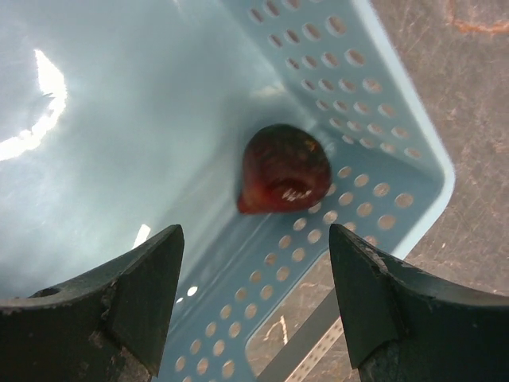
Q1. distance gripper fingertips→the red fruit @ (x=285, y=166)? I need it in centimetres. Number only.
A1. 3.8

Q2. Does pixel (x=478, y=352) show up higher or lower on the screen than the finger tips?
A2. lower

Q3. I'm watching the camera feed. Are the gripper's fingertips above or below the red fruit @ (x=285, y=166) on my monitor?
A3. below

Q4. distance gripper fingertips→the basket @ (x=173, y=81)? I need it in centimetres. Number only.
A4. 8.7

